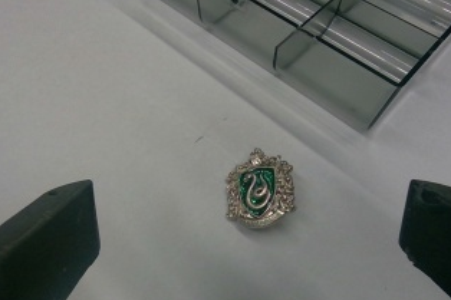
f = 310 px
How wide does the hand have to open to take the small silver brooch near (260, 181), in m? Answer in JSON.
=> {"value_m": 0.032}
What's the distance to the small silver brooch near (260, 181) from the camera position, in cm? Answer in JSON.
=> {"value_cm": 14.8}
